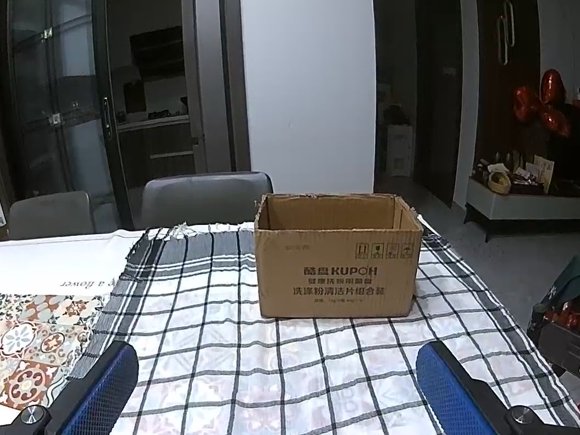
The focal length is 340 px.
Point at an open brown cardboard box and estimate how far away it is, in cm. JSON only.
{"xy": [336, 258], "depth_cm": 45.6}
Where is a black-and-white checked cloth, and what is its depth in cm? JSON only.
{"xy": [281, 423], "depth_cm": 34.8}
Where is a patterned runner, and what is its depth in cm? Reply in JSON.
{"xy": [5, 346], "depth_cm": 44.7}
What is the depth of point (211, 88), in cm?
151.3
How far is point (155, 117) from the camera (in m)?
3.419
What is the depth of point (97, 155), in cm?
158.8
